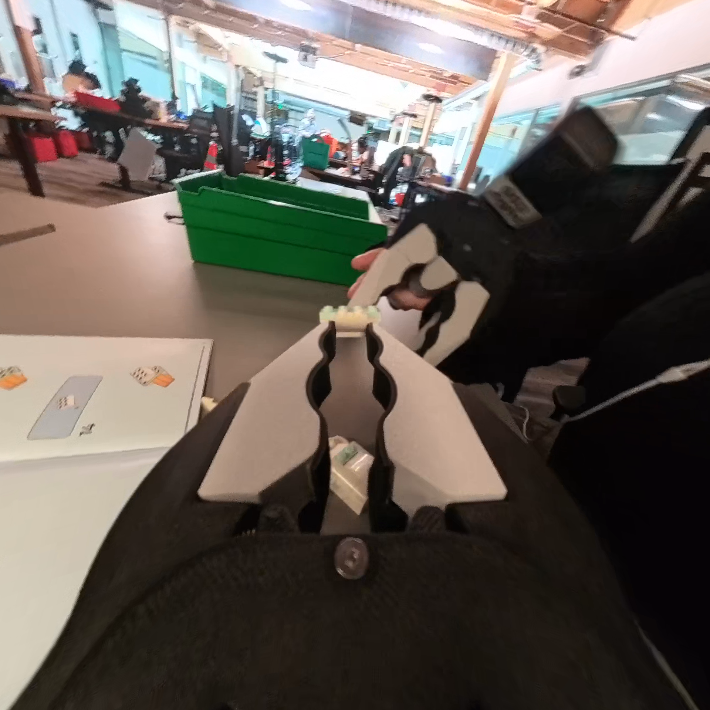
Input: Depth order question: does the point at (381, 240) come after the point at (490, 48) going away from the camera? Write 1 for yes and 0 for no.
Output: 0
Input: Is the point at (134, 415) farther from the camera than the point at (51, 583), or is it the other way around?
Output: The point at (134, 415).
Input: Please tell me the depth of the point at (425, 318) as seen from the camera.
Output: 27.8 cm.
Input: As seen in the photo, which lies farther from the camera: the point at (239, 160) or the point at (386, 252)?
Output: The point at (239, 160).
